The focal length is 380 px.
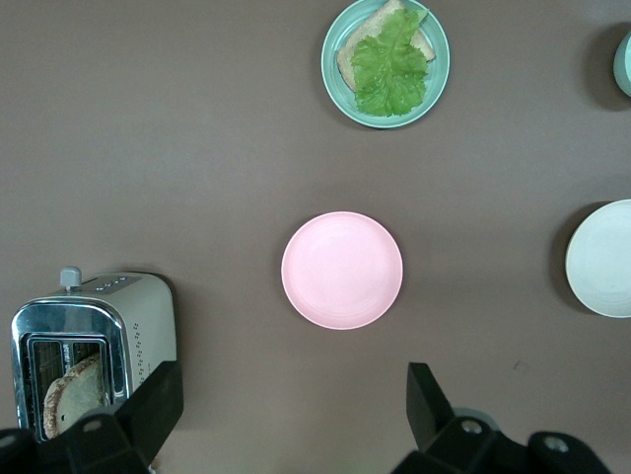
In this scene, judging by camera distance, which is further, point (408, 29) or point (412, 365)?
point (408, 29)

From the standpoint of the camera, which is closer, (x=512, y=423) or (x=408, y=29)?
(x=408, y=29)

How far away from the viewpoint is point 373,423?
27.01 inches

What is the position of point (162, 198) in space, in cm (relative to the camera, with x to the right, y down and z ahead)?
(-26.2, -7.1, 63.7)

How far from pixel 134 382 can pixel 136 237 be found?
0.247 meters

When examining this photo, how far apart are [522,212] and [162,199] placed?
602 mm

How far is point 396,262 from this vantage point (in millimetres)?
633

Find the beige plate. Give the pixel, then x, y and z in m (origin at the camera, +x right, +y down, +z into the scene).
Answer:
[603,259], at (0.479, 0.030, 0.635)

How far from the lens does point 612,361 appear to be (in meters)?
0.668

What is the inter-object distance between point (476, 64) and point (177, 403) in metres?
0.650

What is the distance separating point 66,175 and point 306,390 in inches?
21.65

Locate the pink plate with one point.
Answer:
[341,269]

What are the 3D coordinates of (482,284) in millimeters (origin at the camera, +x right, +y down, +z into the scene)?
(281, 75, 652)

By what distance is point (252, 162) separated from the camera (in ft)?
2.062

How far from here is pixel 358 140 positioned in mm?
623

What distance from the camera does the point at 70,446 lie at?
0.097 metres

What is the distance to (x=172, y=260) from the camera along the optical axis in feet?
2.135

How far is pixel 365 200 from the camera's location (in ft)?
2.088

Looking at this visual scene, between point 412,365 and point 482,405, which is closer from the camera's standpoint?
point 412,365
